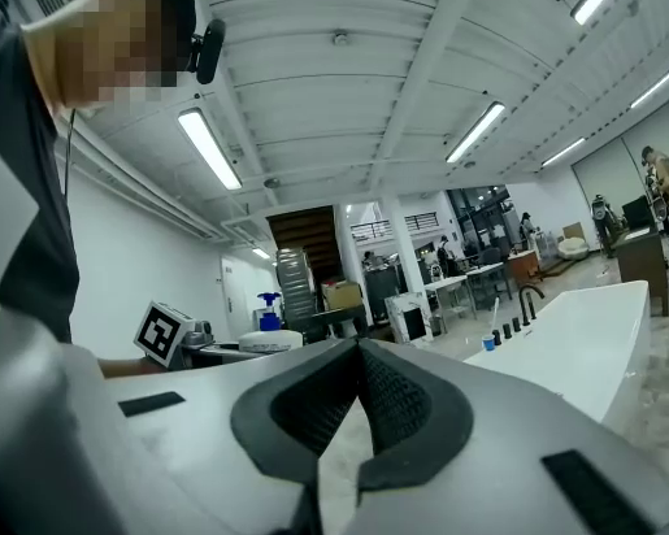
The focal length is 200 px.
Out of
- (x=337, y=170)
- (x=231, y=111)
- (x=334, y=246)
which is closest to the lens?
(x=231, y=111)

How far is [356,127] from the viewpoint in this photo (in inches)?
78.36

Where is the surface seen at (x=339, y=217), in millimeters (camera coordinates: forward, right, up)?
(3749, 92, 975)

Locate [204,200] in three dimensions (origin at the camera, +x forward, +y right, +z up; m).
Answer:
(2.907, -2.191, 1.050)

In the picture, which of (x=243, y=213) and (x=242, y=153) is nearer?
(x=242, y=153)

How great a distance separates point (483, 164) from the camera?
307.6 cm

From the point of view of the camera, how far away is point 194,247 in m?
3.295

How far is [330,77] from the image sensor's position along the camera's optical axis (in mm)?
1281

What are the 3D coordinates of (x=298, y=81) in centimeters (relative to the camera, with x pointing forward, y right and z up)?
(128.0, -37.3, 160.2)

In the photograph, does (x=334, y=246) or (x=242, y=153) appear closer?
(x=242, y=153)

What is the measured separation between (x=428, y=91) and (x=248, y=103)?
1.846 meters

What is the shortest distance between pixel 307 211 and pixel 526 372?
12.887 ft

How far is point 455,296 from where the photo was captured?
328.4 centimetres

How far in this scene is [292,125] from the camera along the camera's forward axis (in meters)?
1.814

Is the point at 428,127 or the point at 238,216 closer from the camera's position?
the point at 428,127

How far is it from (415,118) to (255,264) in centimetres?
486.1

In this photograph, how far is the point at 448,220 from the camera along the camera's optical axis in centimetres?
504.3

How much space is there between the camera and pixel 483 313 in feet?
9.716

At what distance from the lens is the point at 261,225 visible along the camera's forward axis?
374.0cm

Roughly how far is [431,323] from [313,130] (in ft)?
10.633

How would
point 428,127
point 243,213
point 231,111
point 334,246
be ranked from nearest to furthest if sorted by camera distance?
point 231,111, point 428,127, point 243,213, point 334,246

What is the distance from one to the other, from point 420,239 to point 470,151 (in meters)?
2.777

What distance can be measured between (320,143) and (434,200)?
4.404m
